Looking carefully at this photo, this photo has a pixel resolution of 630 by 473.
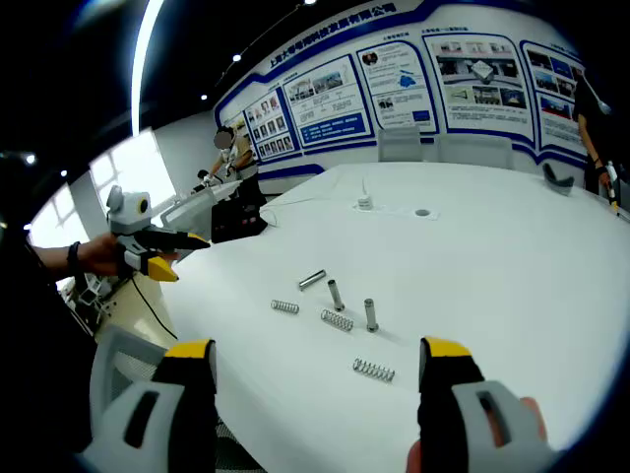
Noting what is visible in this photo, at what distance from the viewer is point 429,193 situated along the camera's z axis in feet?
1.882

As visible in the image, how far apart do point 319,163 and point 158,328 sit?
2.850 metres

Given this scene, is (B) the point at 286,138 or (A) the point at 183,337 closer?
(A) the point at 183,337

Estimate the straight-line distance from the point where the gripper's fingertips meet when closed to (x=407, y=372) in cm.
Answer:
15.0

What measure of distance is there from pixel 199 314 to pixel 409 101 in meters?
2.285

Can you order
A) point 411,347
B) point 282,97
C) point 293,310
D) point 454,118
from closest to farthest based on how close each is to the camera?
1. point 411,347
2. point 293,310
3. point 454,118
4. point 282,97

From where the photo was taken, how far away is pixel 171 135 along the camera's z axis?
314.5 cm

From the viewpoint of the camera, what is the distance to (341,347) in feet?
0.829

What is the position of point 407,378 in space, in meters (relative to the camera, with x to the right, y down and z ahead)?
(0.102, 0.155, 0.186)

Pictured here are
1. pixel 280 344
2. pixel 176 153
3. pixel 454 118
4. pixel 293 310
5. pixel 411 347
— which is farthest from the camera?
pixel 176 153

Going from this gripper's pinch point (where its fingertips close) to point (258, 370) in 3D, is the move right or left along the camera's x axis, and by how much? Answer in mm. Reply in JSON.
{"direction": "left", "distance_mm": 89}

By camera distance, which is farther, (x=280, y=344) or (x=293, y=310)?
(x=293, y=310)

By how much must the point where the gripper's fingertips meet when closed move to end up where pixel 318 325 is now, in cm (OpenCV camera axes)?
(-0.4, 6.1, 17.0)

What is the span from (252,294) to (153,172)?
4437 mm

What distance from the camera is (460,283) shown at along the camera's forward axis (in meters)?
0.273

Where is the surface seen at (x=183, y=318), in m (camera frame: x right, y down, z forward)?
(-0.308, 0.171, 0.378)

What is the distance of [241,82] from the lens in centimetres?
267.8

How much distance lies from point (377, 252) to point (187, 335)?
1.402 ft

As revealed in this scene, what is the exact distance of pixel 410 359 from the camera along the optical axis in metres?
0.206

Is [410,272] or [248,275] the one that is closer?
[410,272]

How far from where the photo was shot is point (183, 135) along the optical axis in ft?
10.993

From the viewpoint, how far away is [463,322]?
216 millimetres

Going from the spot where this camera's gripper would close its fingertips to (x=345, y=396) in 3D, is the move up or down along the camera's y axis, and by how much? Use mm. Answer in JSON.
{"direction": "down", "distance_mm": 114}

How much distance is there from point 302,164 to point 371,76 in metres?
1.706

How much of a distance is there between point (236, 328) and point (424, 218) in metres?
0.482

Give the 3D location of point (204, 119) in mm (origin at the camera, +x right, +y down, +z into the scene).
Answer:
(-2620, -2852, 3600)

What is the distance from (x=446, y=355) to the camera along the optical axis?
7.7 cm
